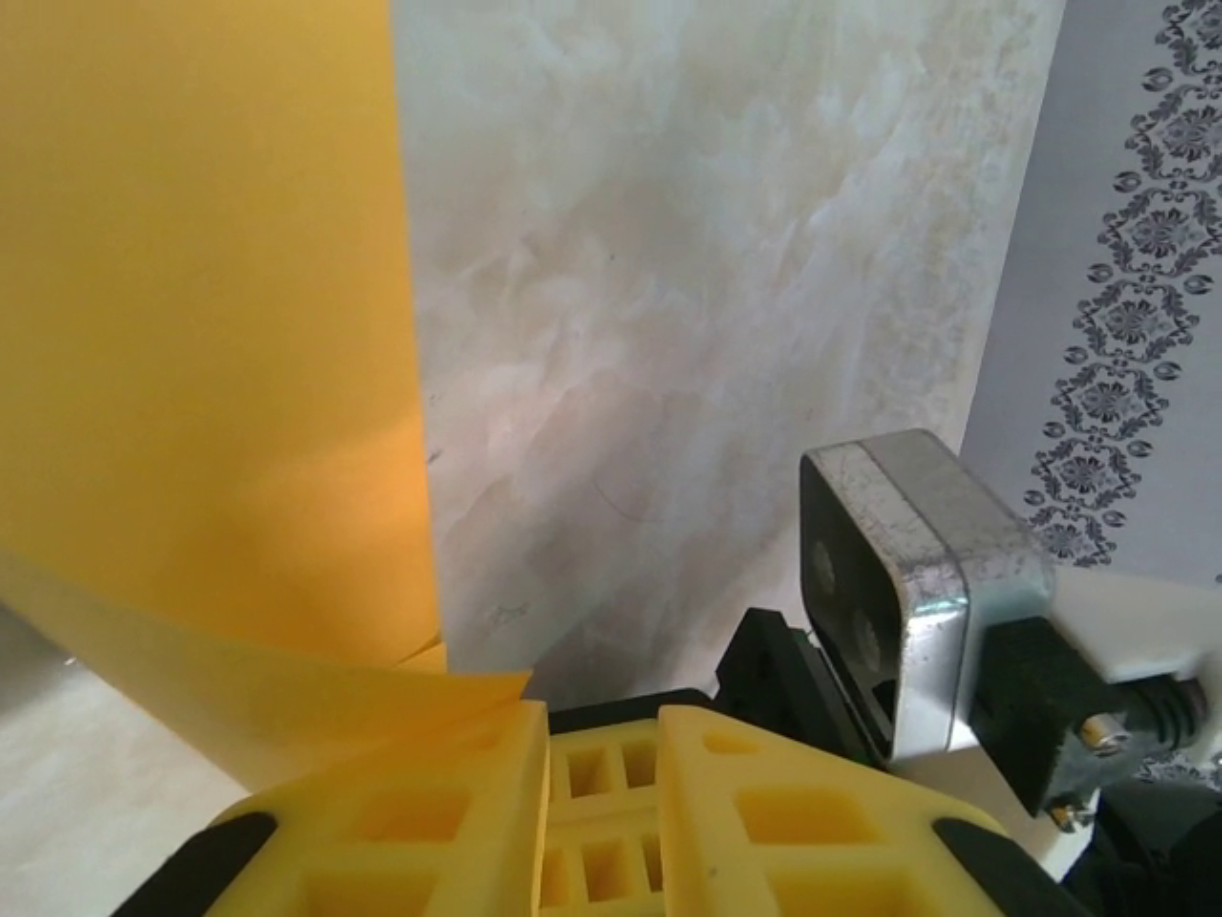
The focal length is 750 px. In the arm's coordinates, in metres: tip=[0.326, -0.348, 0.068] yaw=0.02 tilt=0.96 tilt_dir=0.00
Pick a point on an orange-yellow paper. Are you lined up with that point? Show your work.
Orange-yellow paper: at (214, 453)
Spot straight below the gripper: (345, 594)
Error right in the picture ≈ -0.017 m
Error up in the picture ≈ 0.034 m
Picture right, in the arm's axes = (cos(yaw), sin(yaw)) = (cos(0.02), sin(0.02)) = (1.000, 0.020)
Picture up, in the arm's axes = (-sin(yaw), cos(yaw)) = (-0.020, 1.000)
Move = error right * picture right + error up * picture up = -0.017 * (1.000, 0.020) + 0.034 * (-0.020, 1.000) = (-0.018, 0.034) m
New position = tip + move = (0.326, -0.348) + (-0.018, 0.034) = (0.308, -0.314) m
Length of the move = sqrt((-0.018)^2 + 0.034^2) = 0.038 m
Lined up (within 0.02 m)? 0.038 >= 0.02, so no
